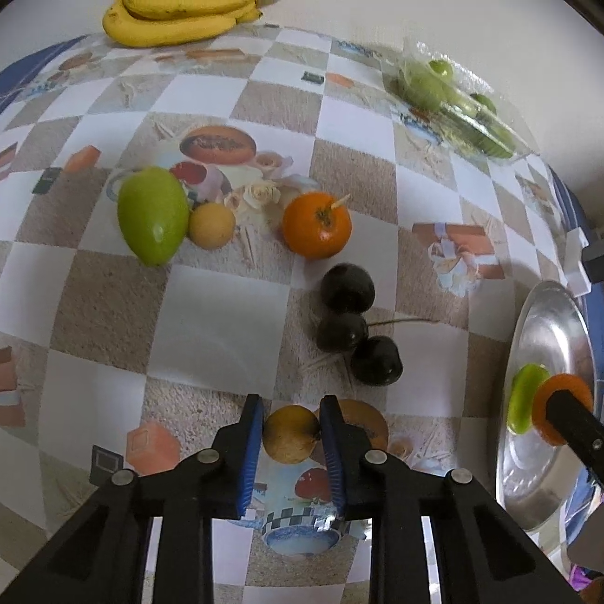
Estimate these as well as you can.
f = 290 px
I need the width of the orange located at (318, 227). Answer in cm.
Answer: It measures about 3.5 centimetres.
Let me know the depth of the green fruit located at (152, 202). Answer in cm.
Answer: I'd say 11.3 centimetres.
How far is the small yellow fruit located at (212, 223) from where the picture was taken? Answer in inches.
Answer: I'd say 5.2 inches.
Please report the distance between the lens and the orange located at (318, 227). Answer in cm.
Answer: About 13.2 centimetres.
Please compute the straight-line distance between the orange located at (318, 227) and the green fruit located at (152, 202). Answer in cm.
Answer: Straight line: 8.0 centimetres.
